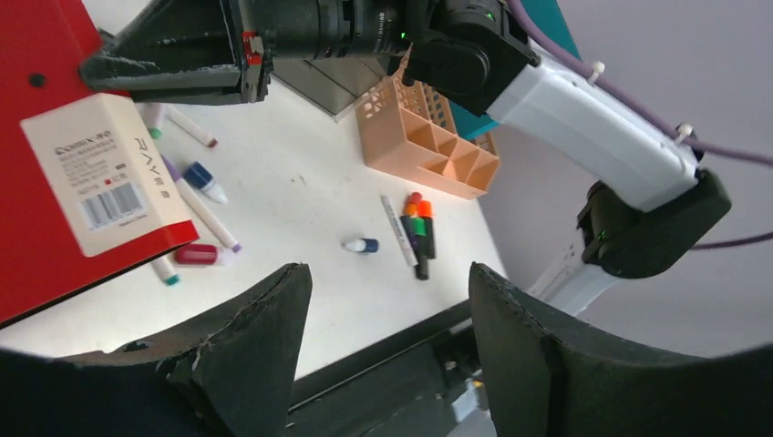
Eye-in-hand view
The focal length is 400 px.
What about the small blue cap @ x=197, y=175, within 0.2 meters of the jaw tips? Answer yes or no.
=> No.
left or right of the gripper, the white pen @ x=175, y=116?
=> left
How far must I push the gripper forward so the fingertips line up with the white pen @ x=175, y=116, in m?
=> 0.269
